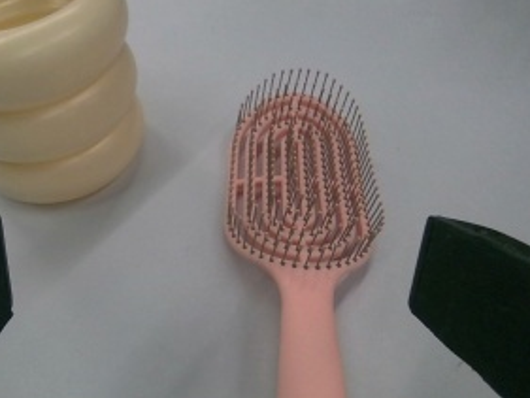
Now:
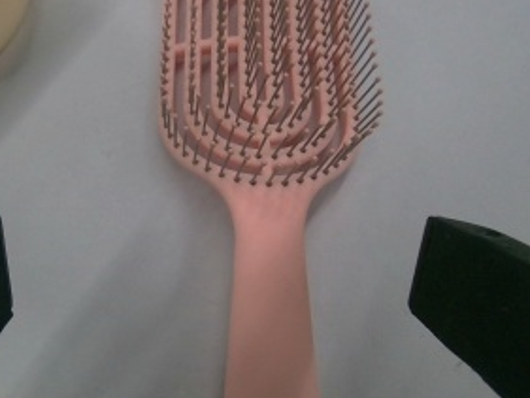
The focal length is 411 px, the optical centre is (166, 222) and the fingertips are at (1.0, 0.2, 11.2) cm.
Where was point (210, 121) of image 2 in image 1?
[262, 227]
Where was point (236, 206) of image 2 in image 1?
[282, 281]
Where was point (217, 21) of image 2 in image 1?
[267, 166]
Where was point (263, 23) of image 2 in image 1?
[298, 168]
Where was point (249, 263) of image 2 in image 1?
[292, 321]
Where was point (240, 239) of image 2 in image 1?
[285, 304]
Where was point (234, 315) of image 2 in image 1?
[281, 362]
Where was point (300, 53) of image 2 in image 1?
[325, 187]
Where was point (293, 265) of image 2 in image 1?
[326, 323]
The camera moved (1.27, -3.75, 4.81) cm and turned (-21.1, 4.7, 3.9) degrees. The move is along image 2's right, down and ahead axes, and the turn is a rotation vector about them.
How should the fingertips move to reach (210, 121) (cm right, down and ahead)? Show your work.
Same point in image 1: (262, 227)
Lens distortion: small
Corrected for the turn = (262, 227) rotated by (21.1, -4.7, -3.9) degrees = (227, 64)
Disparity in y = 64 - 121 = -57 px
Pixels from centre = 64 - 222 = -158 px
Depth = (focal length * move down - pixels from centre * move ahead) / disparity = (411 * (-3.75) - (-158) * 4.81) / (-57) = (-1541.25 - (-759.98)) / (-57) = -781.27 / (-57) = 13.7 cm
Right of the camera = (x - centre x) * depth / focal length = (210 - 166) * 13.7 / 411 = 1.5 cm
Down from the camera = (y - centre y) * depth / focal length = (121 - 222) * 13.7 / 411 = -3.4 cm
From the fingertips = (right, down, depth) - fingertips = (1.5, -3.4, 13.7) - (1.0, 0.2, 11.2) = (0.5, -3.6, 2.5) cm
Between the fingers? no
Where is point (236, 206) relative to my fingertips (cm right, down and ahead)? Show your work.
Same point in image 1: (282, 281)
Lens distortion: small
Corrected for the turn = (282, 281) rotated by (21.1, -4.7, -3.9) degrees = (246, 121)
Disparity in y = 121 - 206 = -85 px
Pixels from centre = 121 - 222 = -101 px
Depth = (focal length * move down - pixels from centre * move ahead) / disparity = (411 * (-3.75) - (-101) * 4.81) / (-85) = (-1541.25 - (-485.81)) / (-85) = -1055.44 / (-85) = 12.4 cm
Right of the camera = (x - centre x) * depth / focal length = (236 - 166) * 12.4 / 411 = 2.1 cm
Down from the camera = (y - centre y) * depth / focal length = (206 - 222) * 12.4 / 411 = -0.5 cm
From the fingertips = (right, down, depth) - fingertips = (2.1, -0.5, 12.4) - (1.0, 0.2, 11.2) = (1.1, -0.7, 1.2) cm
Between the fingers? maybe
